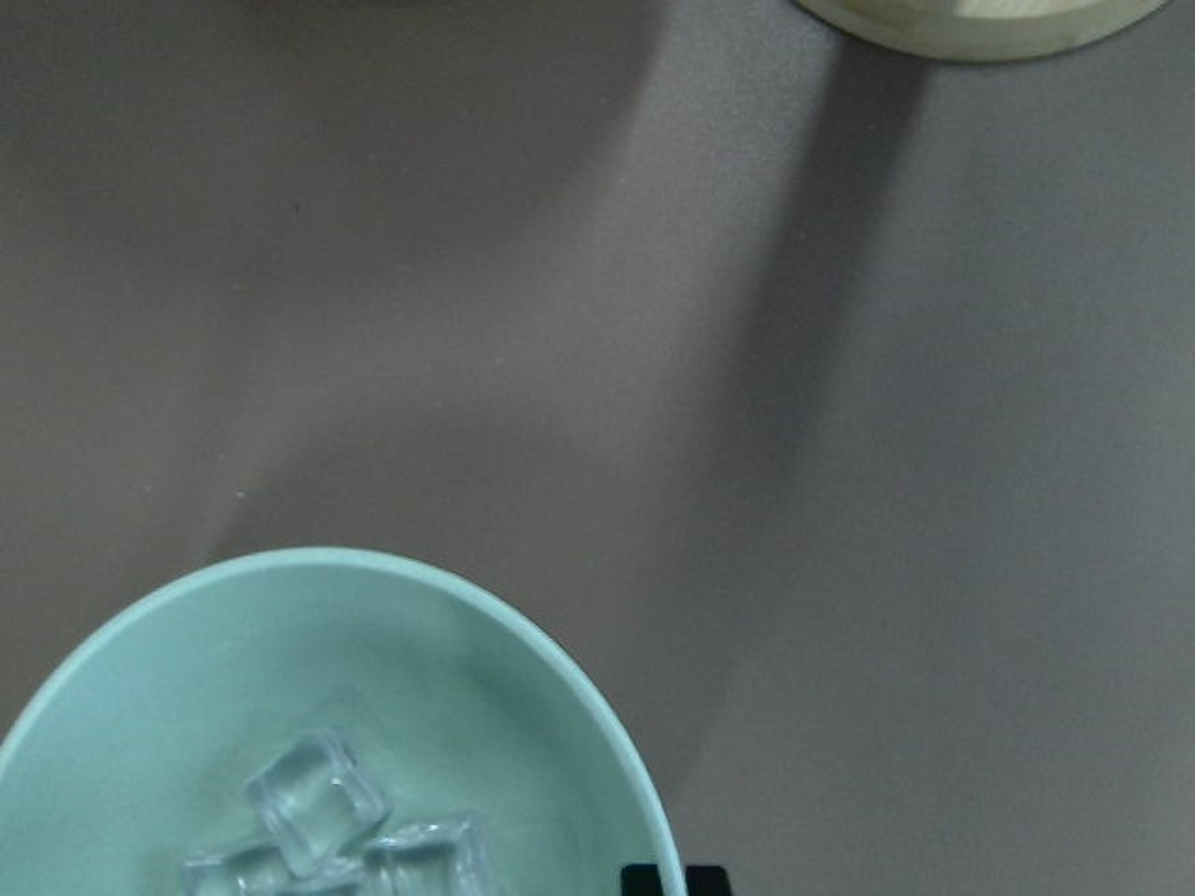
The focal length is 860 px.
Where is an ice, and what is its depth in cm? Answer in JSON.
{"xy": [318, 801], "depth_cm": 18.9}
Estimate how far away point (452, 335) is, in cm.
22.2
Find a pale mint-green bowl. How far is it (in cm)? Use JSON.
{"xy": [467, 710], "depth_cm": 19.5}
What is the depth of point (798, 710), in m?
0.21
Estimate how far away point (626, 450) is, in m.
0.22
